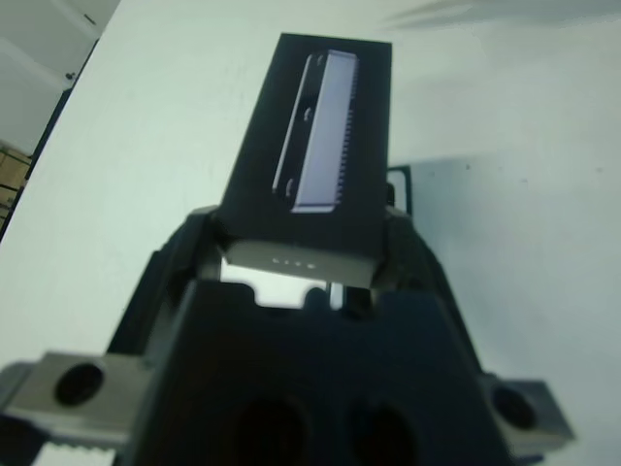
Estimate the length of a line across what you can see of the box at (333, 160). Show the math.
Real size ≈ 5.4 cm
Opposite edges: (240, 151), (386, 166)
Size in pixels = √((386 - 240)² + (166 - 151)²) = 147 px
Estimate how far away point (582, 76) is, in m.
0.172
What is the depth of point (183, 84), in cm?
32.2
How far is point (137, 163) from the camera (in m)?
0.300
